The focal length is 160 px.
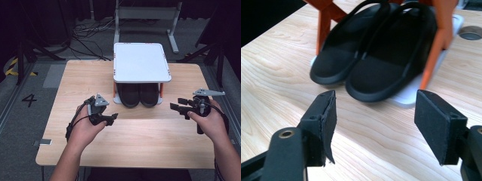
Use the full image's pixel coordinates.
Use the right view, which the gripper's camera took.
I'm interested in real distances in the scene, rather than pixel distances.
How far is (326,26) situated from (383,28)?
0.131m

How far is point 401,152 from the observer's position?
21.0cm

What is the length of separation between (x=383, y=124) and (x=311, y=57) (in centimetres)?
24.2

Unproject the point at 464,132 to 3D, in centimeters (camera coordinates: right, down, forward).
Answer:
(4.5, 1.8, 7.0)

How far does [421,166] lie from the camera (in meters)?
0.195

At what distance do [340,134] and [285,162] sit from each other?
198mm

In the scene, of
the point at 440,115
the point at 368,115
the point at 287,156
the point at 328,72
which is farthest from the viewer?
the point at 328,72

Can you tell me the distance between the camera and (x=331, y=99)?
0.298 ft

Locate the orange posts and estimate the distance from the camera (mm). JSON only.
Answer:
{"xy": [324, 26], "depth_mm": 346}

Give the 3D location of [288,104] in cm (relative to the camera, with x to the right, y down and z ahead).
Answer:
(-13.7, 2.6, 30.5)

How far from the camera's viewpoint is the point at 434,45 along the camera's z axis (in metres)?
0.220

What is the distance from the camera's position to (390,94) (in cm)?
22.7

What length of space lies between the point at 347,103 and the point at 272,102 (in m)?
0.156

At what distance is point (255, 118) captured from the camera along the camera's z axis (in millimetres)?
301

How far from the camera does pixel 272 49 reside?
17.59 inches

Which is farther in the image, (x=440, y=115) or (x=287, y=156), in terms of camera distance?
(x=440, y=115)

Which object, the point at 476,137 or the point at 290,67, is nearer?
the point at 476,137

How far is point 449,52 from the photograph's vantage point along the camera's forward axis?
30.1cm
